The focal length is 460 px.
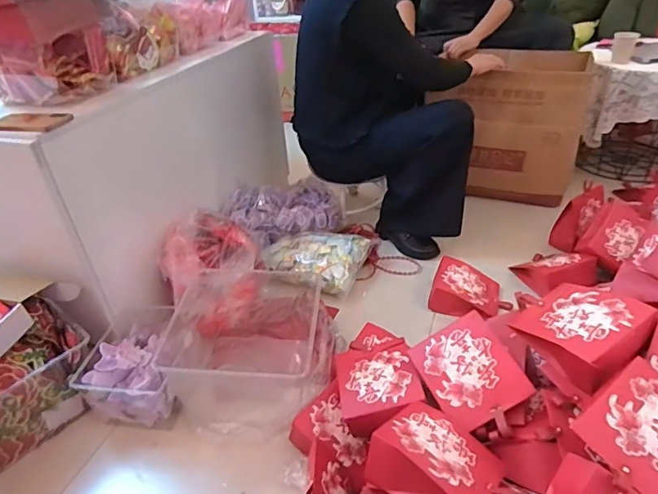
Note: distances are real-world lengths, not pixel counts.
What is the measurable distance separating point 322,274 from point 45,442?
0.755 meters

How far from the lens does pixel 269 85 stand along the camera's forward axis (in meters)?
1.556

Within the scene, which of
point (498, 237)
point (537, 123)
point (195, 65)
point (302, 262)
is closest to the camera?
point (195, 65)

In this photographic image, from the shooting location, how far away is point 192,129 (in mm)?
1163

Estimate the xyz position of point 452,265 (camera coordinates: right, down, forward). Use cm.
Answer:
(33.4, 5.0, 126.5)

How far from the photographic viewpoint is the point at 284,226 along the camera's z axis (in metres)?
1.440

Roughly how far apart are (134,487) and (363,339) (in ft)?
1.837

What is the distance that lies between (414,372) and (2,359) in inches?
31.84

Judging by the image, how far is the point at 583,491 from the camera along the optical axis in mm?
577

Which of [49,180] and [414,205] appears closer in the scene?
[49,180]

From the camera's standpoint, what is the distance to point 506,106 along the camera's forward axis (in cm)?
154.4

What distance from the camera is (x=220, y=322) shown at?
1.161 meters

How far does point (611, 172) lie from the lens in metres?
1.783

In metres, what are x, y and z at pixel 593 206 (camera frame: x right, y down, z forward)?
(0.783, -0.120, 1.399)

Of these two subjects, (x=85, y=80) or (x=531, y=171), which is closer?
(x=85, y=80)

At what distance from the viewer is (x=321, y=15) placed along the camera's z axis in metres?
1.302

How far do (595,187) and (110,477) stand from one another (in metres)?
1.470

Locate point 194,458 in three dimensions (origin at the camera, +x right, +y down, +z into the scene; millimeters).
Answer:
(-277, 433, 934)

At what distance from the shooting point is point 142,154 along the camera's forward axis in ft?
3.391

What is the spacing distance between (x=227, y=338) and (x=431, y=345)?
0.541 m

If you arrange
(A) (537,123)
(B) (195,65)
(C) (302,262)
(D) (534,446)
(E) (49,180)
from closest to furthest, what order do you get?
(D) (534,446), (E) (49,180), (B) (195,65), (C) (302,262), (A) (537,123)

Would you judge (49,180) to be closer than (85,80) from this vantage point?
Yes

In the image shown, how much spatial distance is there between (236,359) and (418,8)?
5.663 feet
